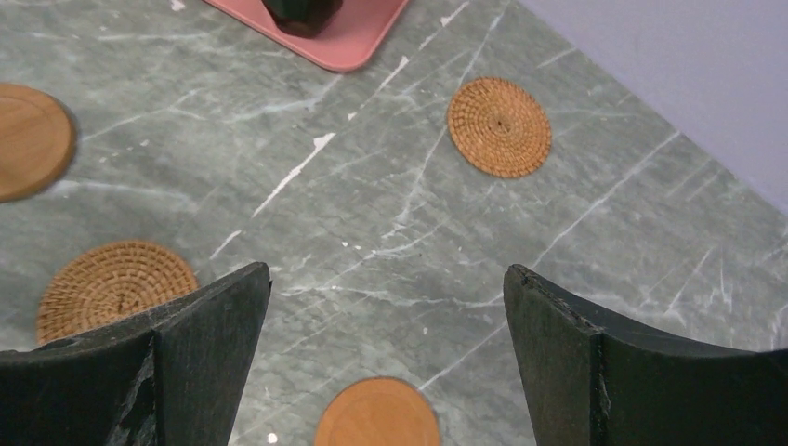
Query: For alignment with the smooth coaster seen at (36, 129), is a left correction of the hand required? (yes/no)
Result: Yes
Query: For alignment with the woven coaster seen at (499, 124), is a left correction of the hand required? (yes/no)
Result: No
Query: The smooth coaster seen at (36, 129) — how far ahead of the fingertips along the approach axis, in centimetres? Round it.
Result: Roughly 15 cm
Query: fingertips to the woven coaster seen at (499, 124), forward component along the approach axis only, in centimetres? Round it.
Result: Roughly 24 cm
